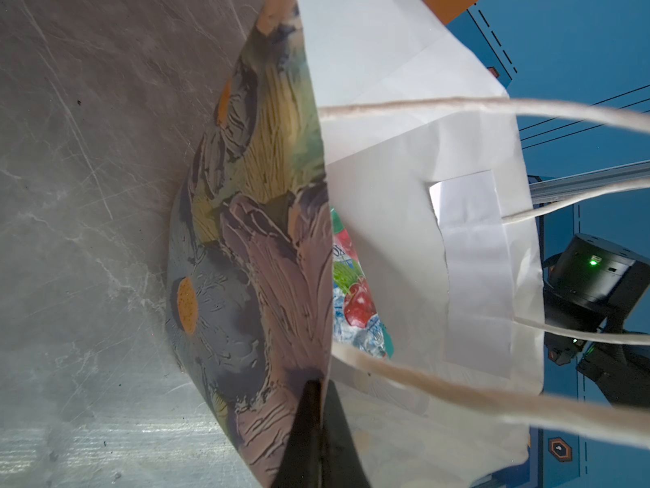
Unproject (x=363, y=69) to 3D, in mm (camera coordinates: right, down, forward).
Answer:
(15, -64, 107)

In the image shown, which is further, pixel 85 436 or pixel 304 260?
pixel 85 436

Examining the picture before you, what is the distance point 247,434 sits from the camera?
0.131 m

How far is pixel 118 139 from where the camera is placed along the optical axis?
256 mm

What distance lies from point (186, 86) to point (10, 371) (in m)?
0.283

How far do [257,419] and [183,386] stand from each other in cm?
20.4

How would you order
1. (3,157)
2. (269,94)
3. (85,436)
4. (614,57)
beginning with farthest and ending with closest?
(614,57)
(85,436)
(3,157)
(269,94)

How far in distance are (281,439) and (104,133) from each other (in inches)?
11.36

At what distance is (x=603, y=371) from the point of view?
0.281 meters

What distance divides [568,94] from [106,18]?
2.351 feet

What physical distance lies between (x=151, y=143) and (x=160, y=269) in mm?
119

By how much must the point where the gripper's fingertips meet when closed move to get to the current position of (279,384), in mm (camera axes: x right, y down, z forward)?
(-17, 2, 11)

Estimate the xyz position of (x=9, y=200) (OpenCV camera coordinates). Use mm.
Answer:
(-250, -32, 212)

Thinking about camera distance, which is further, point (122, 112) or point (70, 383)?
point (122, 112)

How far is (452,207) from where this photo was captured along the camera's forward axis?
0.768ft

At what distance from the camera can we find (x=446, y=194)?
0.230 metres

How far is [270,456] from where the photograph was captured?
0.382ft

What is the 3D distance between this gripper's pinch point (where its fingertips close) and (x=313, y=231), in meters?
0.055

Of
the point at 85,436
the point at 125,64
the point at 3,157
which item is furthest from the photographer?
the point at 125,64

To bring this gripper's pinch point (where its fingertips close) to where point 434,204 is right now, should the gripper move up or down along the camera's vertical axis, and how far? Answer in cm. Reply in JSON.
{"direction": "up", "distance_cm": 8.1}

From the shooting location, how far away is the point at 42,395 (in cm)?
21.9

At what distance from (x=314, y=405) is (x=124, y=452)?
280 millimetres

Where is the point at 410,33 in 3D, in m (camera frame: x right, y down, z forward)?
(0.030, -0.069, 0.095)

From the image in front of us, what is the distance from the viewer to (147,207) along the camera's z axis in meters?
0.268

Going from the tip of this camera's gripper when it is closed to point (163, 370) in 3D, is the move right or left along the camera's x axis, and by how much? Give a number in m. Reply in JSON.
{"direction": "left", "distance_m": 0.158}

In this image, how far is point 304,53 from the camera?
0.222 ft

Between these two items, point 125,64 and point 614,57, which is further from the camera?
point 614,57
